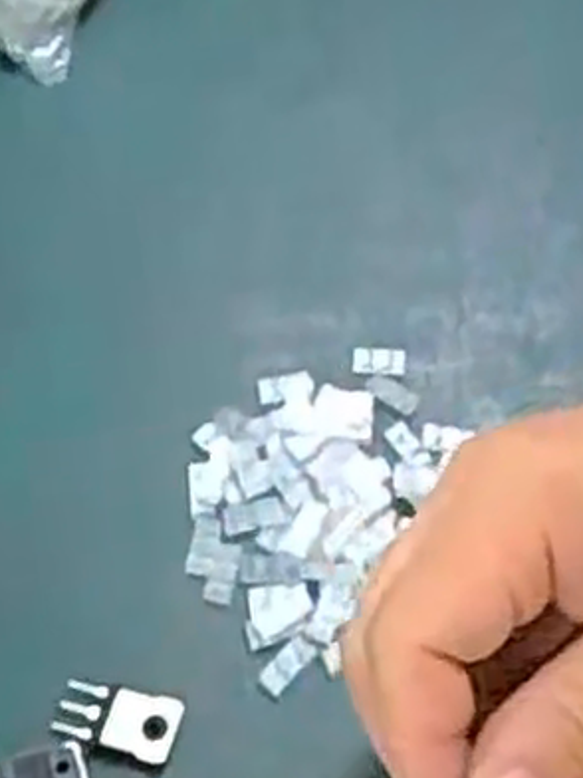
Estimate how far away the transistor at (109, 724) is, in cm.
34.0
